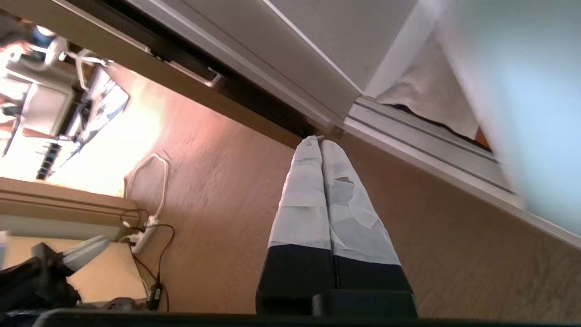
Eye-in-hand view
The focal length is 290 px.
Depth ordering question: point (184, 294) in front of point (336, 46) relative to the camera? Return a boolean. -> false
From this vantage point, how far off is point (187, 183), in centimetres? No need to be exact. -> Roughly 137 centimeters.
Which lies at a shorter distance from the camera: point (410, 273) or point (230, 298)? -> Point (410, 273) is closest.
